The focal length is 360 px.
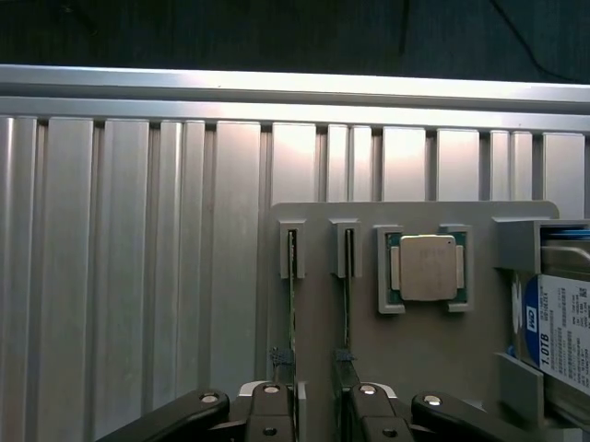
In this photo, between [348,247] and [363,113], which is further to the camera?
[363,113]

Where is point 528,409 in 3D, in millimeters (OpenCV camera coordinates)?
(146, 115, 223)

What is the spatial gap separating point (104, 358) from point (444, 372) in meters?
0.238

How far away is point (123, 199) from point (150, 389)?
0.442ft

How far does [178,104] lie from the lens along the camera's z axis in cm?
25.8

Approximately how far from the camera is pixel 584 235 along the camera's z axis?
0.200 meters

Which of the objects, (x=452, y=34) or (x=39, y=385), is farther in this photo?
(x=452, y=34)

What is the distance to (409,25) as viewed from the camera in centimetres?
114.2

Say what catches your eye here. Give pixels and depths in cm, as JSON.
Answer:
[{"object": "processor", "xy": [428, 268], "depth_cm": 23.9}]

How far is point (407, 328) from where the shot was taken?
0.251 meters

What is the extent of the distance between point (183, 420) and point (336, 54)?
3.925 ft

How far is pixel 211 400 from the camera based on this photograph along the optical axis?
9.9 cm

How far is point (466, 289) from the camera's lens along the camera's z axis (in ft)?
0.794

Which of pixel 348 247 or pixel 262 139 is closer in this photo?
pixel 348 247

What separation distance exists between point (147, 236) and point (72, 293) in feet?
0.216

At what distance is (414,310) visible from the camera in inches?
9.89

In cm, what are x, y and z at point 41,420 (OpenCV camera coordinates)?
(-17.6, 13.6, 24.9)

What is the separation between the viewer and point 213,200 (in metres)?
0.258
